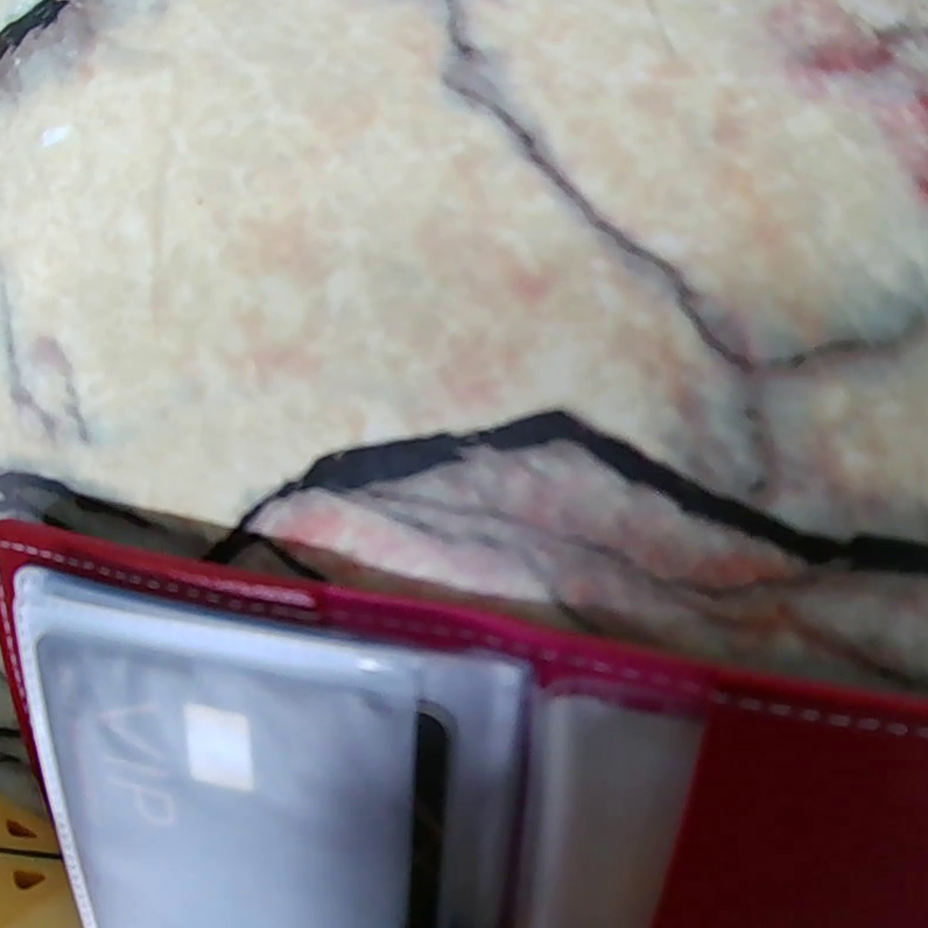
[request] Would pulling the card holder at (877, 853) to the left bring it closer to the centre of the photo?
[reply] yes
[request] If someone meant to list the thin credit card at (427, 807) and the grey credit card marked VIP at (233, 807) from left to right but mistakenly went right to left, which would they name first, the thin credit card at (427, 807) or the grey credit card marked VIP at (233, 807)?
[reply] the thin credit card
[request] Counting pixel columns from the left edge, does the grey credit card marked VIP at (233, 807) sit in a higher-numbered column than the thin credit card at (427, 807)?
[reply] no
